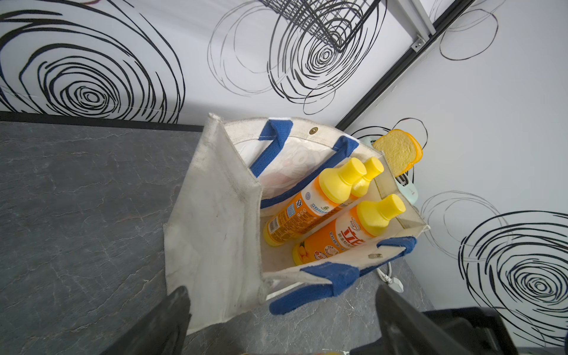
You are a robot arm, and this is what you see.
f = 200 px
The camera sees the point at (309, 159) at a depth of 33 cm.
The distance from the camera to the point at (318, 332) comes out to 37 cm.
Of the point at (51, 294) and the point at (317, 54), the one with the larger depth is the point at (317, 54).
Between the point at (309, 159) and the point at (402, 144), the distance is 34 cm.
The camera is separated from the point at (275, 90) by 54 cm.
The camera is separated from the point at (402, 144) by 53 cm.
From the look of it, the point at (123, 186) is 32 cm from the camera.
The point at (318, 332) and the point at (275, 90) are 53 cm apart.
